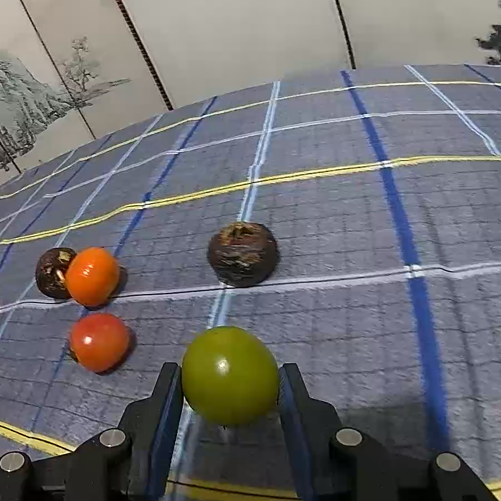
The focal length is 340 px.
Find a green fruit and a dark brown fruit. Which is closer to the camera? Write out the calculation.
Green fruit: pixel (229, 373), depth: about 10.8 cm
Dark brown fruit: pixel (242, 253), depth: about 18.0 cm
Comparison: 10.8 < 18.0
Closer to the camera: green fruit
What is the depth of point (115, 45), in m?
0.747
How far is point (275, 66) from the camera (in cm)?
70.7
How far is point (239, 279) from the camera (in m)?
0.185
